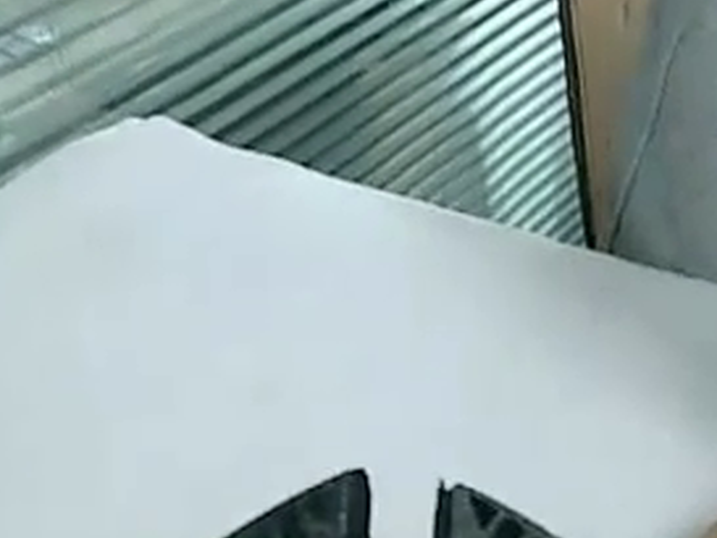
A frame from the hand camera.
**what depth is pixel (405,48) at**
1026 millimetres

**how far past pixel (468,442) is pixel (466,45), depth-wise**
590 millimetres

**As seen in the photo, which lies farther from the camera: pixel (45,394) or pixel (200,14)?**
Pixel (200,14)

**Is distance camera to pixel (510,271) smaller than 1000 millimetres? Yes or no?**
Yes

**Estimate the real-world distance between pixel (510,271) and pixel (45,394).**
228 millimetres

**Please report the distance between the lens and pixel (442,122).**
1082 millimetres

